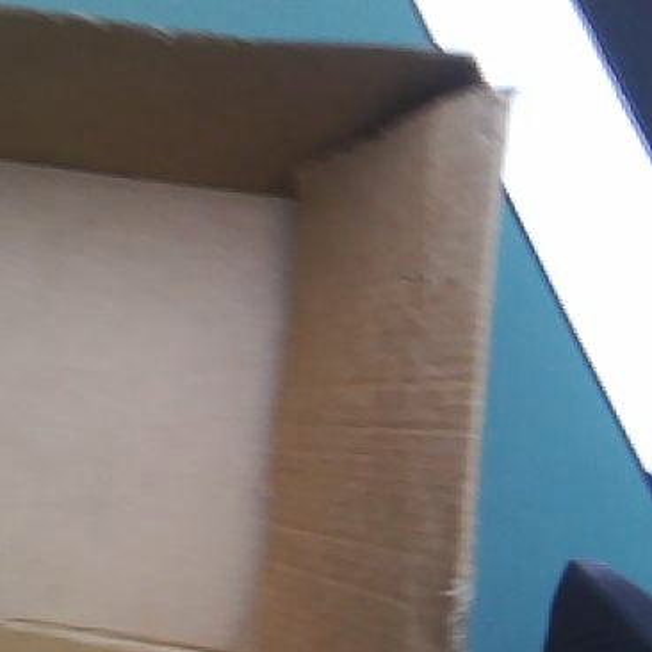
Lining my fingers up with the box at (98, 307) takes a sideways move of 6 centimetres left.
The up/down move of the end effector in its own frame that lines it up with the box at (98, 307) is 2 centimetres down.
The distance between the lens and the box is 35 centimetres.
